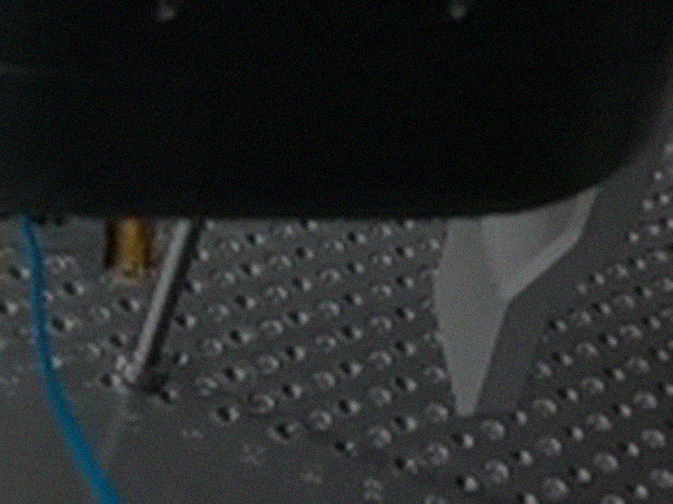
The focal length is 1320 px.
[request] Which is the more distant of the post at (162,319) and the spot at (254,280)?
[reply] That would be the spot at (254,280).
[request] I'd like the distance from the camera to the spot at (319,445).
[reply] Close to 426mm.
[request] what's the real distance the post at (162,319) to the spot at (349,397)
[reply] That's roughly 75mm.
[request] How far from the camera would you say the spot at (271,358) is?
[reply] The camera is 453mm from the spot at (271,358).
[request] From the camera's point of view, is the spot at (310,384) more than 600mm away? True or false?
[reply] False.
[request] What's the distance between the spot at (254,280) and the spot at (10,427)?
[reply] approx 127mm
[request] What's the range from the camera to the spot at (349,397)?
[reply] 451mm or so.
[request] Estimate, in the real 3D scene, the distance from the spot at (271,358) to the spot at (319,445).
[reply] 41mm or so.
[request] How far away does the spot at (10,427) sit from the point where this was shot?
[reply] Maybe 385mm.
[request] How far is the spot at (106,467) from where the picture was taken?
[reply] Its depth is about 387mm.
